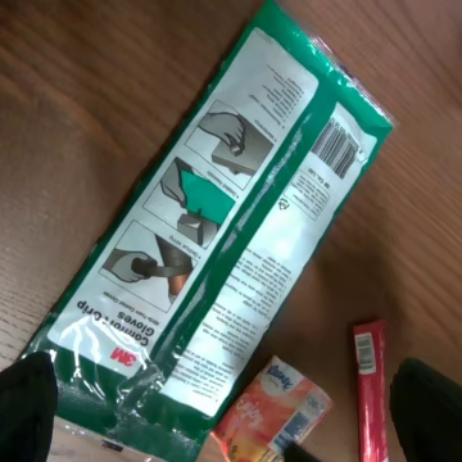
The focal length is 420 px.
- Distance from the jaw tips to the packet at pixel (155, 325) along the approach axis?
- About 14.2 centimeters
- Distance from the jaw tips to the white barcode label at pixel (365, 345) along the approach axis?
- About 19.3 centimeters
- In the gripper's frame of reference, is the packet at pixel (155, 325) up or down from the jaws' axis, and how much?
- Down: 9.8 centimeters
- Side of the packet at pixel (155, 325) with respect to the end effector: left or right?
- Left
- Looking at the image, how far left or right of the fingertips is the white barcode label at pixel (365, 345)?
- Right: 11.3 centimeters
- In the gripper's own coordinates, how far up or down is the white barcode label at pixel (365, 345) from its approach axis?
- Down: 16.1 centimeters
